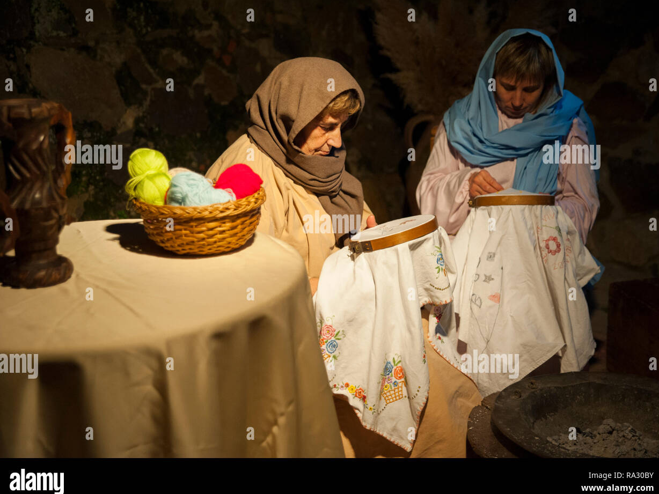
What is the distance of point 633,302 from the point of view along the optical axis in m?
2.37

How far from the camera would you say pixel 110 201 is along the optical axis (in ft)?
8.92

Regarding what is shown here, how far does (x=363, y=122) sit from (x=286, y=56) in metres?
0.71

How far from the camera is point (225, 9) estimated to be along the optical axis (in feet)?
10.2

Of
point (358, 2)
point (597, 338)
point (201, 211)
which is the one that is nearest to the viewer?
point (201, 211)

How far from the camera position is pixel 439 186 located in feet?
8.32

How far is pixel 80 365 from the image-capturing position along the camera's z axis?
0.98 metres

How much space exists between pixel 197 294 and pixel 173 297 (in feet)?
0.15

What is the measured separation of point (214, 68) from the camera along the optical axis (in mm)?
3083

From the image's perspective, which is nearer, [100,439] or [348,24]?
[100,439]

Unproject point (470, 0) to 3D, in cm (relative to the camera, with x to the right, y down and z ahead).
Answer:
(84, -148, 361)

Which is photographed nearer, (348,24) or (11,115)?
(11,115)

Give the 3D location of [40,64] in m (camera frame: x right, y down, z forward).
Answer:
(-1.14, -0.72, 2.39)

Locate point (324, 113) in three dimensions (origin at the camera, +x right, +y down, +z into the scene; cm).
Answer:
(-2, -46, 210)

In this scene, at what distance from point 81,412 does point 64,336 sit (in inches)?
5.3

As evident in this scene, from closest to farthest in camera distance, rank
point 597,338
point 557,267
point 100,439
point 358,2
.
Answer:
point 100,439, point 557,267, point 597,338, point 358,2

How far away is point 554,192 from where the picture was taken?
2.50 m

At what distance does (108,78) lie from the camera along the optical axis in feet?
8.72

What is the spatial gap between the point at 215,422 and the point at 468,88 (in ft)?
8.86

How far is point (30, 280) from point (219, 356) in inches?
16.3

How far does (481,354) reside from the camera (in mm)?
2144

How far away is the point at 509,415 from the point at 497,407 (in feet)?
0.16

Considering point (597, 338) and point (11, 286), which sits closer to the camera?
point (11, 286)
